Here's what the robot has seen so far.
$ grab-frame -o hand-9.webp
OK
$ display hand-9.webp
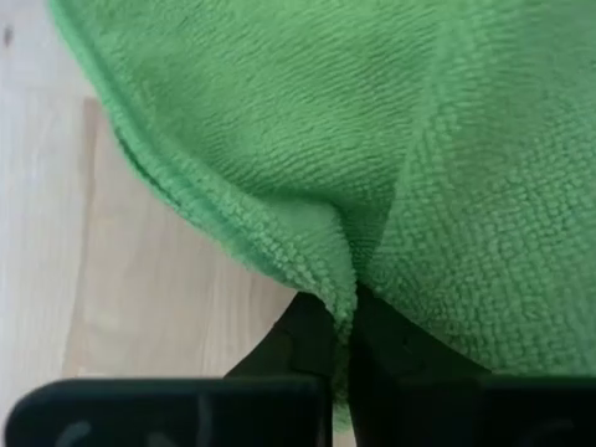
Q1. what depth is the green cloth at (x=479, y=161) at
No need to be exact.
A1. 9 centimeters.

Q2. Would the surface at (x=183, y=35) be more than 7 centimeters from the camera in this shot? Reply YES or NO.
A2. YES.

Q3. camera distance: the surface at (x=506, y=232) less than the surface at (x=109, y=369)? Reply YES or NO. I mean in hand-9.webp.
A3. YES.

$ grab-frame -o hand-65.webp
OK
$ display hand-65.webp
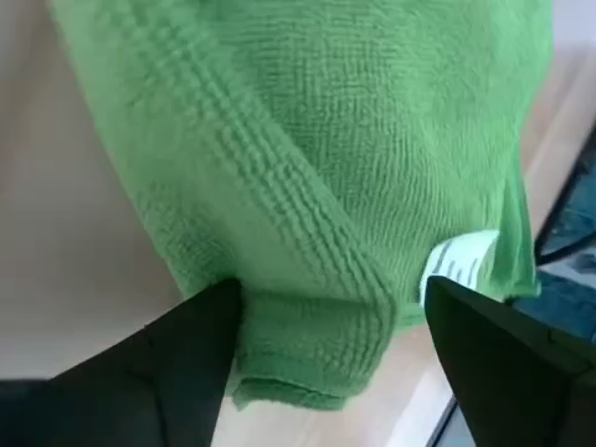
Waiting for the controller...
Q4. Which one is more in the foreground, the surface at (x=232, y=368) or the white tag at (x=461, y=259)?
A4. The surface at (x=232, y=368).

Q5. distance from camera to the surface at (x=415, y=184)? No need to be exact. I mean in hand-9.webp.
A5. 10 centimeters.

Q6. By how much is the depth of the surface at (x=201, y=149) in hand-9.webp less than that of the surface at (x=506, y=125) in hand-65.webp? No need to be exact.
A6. 3 centimeters.

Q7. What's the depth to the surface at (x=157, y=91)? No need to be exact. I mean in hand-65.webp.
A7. 7 centimeters.

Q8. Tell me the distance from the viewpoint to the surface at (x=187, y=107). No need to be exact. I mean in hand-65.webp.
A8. 7 centimeters.

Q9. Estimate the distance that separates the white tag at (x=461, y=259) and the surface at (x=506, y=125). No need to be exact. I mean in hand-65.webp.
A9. 5 centimeters.

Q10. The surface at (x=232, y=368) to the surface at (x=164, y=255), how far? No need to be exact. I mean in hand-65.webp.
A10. 3 centimeters.

